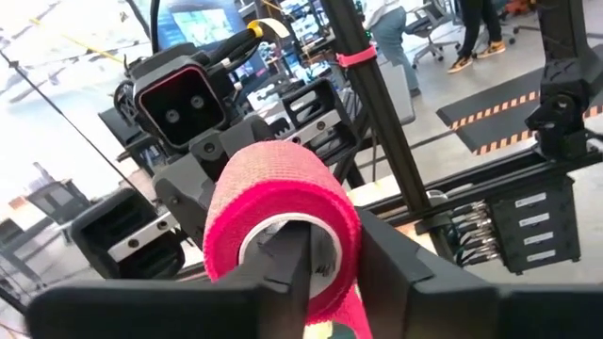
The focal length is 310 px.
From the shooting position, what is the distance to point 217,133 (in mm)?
195

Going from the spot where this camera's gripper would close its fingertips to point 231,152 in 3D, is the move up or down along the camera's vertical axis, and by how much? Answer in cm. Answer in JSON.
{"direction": "up", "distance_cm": 3.1}

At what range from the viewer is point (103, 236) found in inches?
7.23

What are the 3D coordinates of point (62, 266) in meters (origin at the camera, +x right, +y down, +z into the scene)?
(-2.684, 1.051, 3.352)

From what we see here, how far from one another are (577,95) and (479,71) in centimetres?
328.8

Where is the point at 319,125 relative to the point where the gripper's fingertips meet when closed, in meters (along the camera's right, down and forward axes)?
(0.001, -0.051, 0.099)

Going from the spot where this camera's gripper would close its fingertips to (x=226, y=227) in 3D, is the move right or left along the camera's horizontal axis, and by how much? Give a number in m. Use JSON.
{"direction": "left", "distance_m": 0.033}

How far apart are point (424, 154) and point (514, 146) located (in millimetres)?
589

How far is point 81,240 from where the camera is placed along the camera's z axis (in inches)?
6.93

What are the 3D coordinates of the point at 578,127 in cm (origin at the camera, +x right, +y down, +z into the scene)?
(42.0, -6.9, 46.0)

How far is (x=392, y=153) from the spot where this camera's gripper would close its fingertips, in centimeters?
40.5

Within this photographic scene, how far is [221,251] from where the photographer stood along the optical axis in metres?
0.090

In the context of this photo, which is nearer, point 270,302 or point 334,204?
point 270,302

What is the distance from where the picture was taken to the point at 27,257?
125.16 inches

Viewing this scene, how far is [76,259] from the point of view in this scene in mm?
3471

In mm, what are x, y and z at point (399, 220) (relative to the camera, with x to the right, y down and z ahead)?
(178, 89, 564)

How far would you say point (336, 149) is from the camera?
226 millimetres

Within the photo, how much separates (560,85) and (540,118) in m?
0.056

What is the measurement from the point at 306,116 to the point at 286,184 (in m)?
0.134

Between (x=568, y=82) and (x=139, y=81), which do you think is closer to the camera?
(x=139, y=81)

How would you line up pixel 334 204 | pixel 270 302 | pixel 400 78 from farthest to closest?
pixel 400 78 → pixel 334 204 → pixel 270 302

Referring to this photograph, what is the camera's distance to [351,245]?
3.67 inches

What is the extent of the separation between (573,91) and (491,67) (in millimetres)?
3304

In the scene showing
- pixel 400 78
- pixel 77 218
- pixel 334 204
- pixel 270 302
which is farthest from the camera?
pixel 400 78

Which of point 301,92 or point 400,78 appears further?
point 400,78

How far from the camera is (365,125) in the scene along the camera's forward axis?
1.581 ft

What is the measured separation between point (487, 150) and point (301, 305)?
231.0cm
